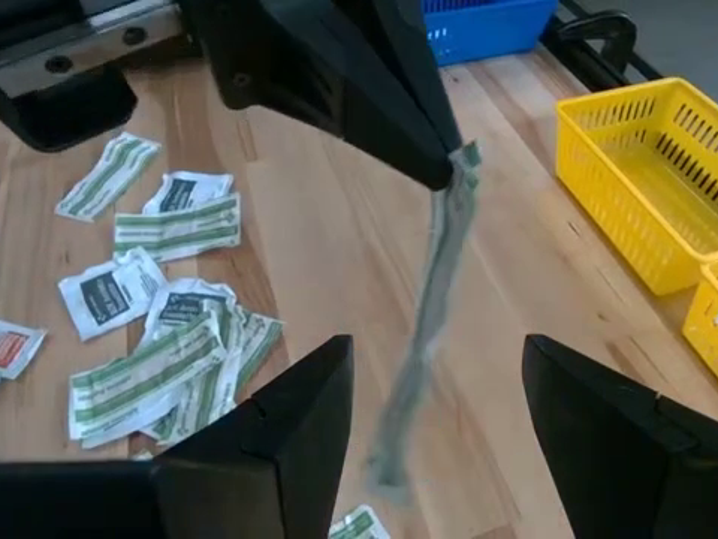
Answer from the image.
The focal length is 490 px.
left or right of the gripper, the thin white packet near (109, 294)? Left.
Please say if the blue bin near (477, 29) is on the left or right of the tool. Right.
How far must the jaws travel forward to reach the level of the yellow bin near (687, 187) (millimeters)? 267 millimeters.
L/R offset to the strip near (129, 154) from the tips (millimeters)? 225 millimeters to the left.
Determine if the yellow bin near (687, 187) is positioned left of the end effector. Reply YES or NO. NO.
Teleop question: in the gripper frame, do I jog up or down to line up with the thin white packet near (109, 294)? Down.
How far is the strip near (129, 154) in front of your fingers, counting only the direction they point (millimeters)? 291 millimeters.
